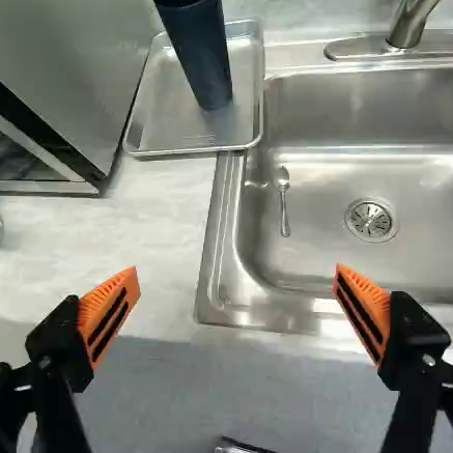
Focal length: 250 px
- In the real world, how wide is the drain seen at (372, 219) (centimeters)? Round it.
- 10 cm.
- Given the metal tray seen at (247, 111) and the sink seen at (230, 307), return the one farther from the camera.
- The metal tray.
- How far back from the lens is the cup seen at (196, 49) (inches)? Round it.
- 14 in.
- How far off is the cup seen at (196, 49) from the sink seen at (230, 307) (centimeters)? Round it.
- 36 cm.
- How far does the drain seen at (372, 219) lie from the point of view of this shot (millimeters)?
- 550 mm.
